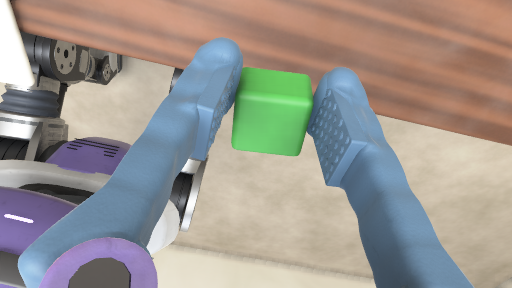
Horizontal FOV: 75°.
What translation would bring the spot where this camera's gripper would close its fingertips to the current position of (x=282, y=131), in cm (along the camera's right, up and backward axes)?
(0.3, -1.8, 0.0)

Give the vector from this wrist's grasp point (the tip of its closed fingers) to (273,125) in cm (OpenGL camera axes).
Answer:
(-0.1, -1.5, 0.2)

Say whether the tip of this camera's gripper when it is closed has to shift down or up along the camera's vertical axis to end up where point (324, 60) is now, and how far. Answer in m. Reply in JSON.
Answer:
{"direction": "up", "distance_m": 0.042}

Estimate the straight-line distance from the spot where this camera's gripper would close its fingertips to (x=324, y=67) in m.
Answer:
0.141

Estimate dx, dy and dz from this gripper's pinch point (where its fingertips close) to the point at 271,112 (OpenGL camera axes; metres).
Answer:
(-0.002, -0.011, 0.006)

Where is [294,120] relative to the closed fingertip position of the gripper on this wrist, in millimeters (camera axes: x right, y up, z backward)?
(7, -14, 4)

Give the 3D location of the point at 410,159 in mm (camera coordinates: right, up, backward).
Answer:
(609, -61, -1325)

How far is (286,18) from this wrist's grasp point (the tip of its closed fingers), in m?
0.125

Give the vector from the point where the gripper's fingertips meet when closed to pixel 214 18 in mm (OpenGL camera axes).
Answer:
(-38, 67, -107)

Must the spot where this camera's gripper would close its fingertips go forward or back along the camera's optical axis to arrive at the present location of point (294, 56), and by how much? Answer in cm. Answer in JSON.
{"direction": "forward", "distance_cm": 12.4}

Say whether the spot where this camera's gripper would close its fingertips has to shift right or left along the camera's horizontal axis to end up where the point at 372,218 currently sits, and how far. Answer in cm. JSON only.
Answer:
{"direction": "right", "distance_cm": 2.4}

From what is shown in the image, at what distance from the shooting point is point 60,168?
24.36 inches

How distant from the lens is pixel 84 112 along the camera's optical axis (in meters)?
1.252

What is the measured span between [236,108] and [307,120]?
28mm

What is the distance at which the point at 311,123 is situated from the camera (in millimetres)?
134

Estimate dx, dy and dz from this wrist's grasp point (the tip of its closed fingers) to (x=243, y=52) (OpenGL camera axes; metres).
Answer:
(-0.018, 0.047, -0.124)

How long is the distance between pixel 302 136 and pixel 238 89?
0.032m

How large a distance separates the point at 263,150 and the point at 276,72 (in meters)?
0.032

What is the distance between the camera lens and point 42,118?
2.284 feet

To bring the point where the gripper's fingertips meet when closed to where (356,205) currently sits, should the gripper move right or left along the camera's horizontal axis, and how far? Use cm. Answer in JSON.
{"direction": "right", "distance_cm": 2.3}
